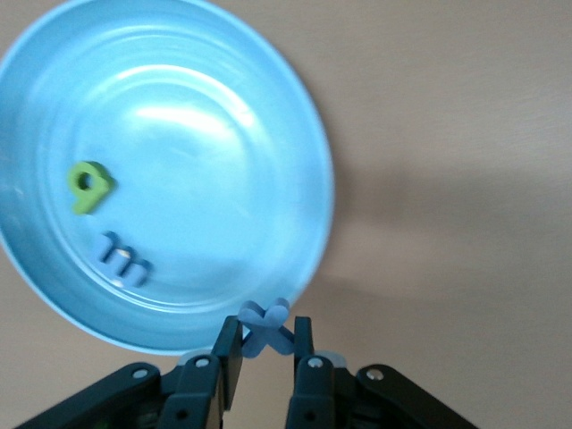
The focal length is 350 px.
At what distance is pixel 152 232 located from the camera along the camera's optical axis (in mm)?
214

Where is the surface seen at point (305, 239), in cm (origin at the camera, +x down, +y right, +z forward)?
(1.2, 0.9, 19.3)

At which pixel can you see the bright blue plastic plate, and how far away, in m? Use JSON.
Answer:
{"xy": [223, 99], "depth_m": 0.191}

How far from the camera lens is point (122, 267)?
21.6 cm

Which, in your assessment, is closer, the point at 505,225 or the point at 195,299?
the point at 505,225

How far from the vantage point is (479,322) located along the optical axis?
20.9 cm

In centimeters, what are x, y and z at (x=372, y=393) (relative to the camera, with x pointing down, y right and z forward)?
(5.2, 2.5, 10.3)

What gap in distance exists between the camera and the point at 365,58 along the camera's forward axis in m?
0.184

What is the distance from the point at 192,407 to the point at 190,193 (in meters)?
0.138

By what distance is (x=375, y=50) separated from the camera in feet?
0.599

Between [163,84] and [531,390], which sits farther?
[531,390]

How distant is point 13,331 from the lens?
0.250 meters

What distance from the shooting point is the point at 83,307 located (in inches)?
8.49

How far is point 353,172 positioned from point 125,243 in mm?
147

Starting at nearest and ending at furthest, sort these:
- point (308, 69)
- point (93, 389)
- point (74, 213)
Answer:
point (93, 389) → point (308, 69) → point (74, 213)

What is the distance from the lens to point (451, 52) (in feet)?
0.586

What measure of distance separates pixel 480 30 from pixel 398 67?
0.043m

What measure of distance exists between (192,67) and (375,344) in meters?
0.198
